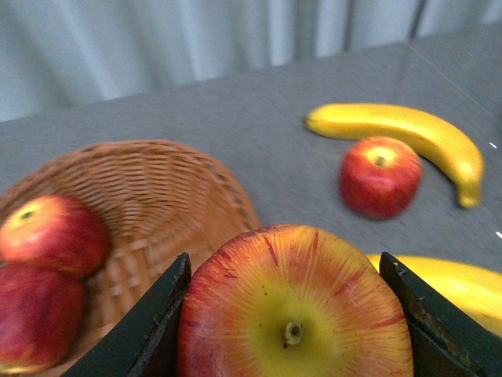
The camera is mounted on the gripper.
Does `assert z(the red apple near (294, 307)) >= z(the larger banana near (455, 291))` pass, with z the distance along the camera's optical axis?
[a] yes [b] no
[b] no
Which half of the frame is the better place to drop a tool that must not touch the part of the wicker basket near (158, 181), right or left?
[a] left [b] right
[b] right
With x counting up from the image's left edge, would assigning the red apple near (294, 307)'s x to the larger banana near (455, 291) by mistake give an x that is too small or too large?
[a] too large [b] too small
[b] too small
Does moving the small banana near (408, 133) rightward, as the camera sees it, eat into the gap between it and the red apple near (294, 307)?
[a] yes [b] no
[b] no
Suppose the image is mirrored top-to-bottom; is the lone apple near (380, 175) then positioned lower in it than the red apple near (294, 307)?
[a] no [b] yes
[b] yes
